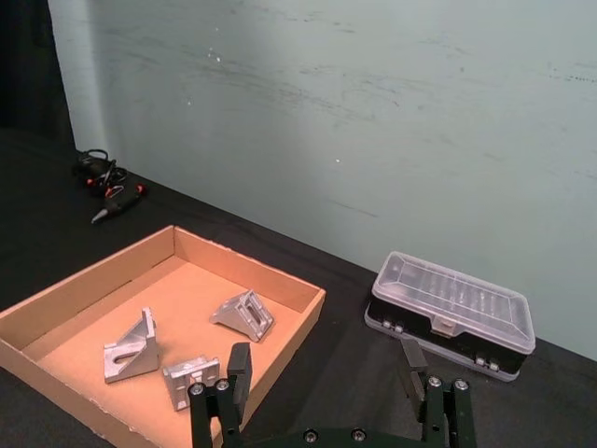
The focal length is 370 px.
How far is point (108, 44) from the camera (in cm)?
93.8
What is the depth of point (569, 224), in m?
0.59
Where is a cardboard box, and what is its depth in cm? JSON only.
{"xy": [174, 273], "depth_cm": 42.0}
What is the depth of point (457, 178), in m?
0.65
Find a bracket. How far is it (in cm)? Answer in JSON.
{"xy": [243, 313], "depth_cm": 34.6}
